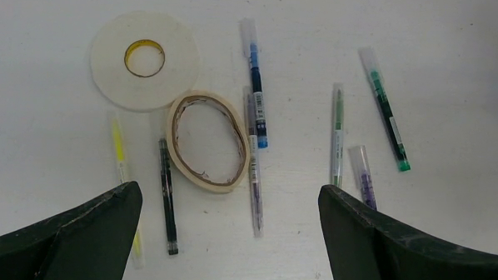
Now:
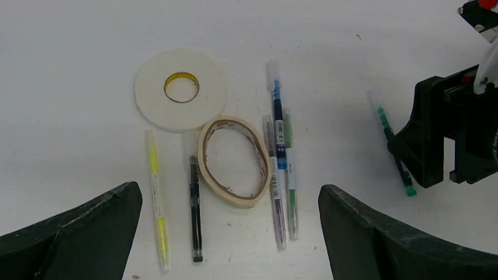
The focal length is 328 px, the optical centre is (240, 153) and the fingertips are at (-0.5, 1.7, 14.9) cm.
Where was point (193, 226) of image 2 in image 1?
[166, 217]
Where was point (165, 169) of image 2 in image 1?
[131, 155]
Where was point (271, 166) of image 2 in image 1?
[251, 146]
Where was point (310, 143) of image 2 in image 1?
[293, 116]
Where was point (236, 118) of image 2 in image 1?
[209, 93]
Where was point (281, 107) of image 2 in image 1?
[260, 76]
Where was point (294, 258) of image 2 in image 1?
[276, 245]
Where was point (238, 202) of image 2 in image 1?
[214, 190]
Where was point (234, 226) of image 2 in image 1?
[211, 213]
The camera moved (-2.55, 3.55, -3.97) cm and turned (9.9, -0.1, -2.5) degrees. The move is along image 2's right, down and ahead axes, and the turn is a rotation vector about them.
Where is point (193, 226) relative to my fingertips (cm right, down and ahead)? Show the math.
Match in image 1: (166, 217)
Lens distortion: small
Without the rotation = (166, 217) rotated by (-9.9, 0.1, 2.5) degrees = (159, 275)
Disparity in y = 275 - 226 = 49 px
Pixels from centre = 275 - 153 = 122 px
Depth = (focal length * move down - pixels from centre * move ahead) / disparity = (328 * 3.55 - 122 * (-3.97)) / 49 = (1164.4 - (-484.34)) / 49 = 1648.74 / 49 = 33.6 cm
Right of the camera = (x - centre x) * depth / focal length = (193 - 240) * 33.6 / 328 = -4.8 cm
Down from the camera = (y - centre y) * depth / focal length = (226 - 153) * 33.6 / 328 = 7.5 cm
From the fingertips = (right, down, depth) - fingertips = (-4.8, 7.5, 33.6) - (-0.5, 1.7, 14.9) = (-4.3, 5.8, 18.7) cm
Between the fingers? no
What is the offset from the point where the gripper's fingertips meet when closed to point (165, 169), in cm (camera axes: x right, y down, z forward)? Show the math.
Match in image 1: (131, 155)
Lens distortion: small
Without the rotation = (131, 155) rotated by (-9.9, 0.1, 2.5) degrees = (129, 207)
Disparity in y = 207 - 169 = 38 px
Pixels from centre = 207 - 153 = 54 px
Depth = (focal length * move down - pixels from centre * move ahead) / disparity = (328 * 3.55 - 54 * (-3.97)) / 38 = (1164.4 - (-214.38)) / 38 = 1378.78 / 38 = 36.3 cm
Right of the camera = (x - centre x) * depth / focal length = (165 - 240) * 36.3 / 328 = -8.3 cm
Down from the camera = (y - centre y) * depth / focal length = (169 - 153) * 36.3 / 328 = 1.8 cm
From the fingertips = (right, down, depth) - fingertips = (-8.3, 1.8, 36.3) - (-0.5, 1.7, 14.9) = (-7.8, 0.1, 21.4) cm
Between the fingers? no
